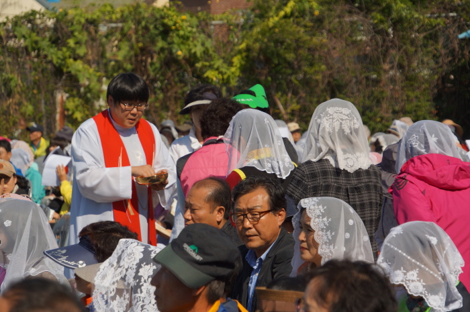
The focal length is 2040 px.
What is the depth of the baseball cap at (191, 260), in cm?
580.0
